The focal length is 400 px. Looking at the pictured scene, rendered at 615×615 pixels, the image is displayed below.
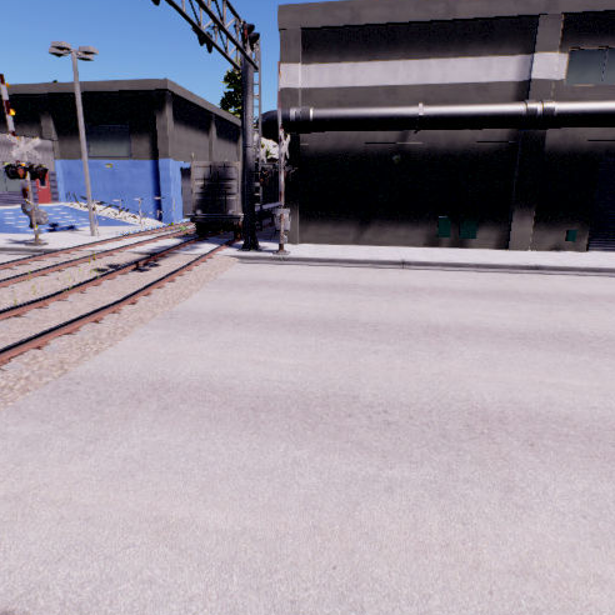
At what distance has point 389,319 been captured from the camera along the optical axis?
33.1 feet

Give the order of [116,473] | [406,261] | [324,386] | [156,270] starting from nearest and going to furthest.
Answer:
[116,473], [324,386], [156,270], [406,261]

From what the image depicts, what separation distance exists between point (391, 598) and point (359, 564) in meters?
0.36

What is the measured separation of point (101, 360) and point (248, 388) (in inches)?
119

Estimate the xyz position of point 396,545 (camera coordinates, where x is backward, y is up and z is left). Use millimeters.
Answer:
(-3890, -2181, -813)

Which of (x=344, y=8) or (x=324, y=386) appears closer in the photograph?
(x=324, y=386)

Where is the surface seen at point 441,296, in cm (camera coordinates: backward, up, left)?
(-1221, 35, -400)

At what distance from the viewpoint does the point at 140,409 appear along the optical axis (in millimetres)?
5904

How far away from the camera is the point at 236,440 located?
528 cm

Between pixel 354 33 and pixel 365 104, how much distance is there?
3.10 metres

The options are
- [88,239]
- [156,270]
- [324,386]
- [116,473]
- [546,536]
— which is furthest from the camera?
[88,239]

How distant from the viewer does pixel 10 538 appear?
12.4 ft

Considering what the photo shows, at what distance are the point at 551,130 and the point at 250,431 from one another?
1949 cm

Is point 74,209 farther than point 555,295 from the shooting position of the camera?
Yes

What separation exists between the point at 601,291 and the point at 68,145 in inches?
1448

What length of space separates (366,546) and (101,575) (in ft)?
7.61

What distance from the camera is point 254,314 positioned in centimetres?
1025

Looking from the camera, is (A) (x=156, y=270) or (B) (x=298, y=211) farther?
(B) (x=298, y=211)

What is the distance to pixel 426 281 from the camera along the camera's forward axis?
14.1 m

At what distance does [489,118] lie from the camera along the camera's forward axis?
16683 millimetres

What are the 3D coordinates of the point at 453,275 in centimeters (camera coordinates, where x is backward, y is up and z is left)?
(-1510, 123, -538)

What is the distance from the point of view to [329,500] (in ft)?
14.3

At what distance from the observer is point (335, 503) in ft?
14.3
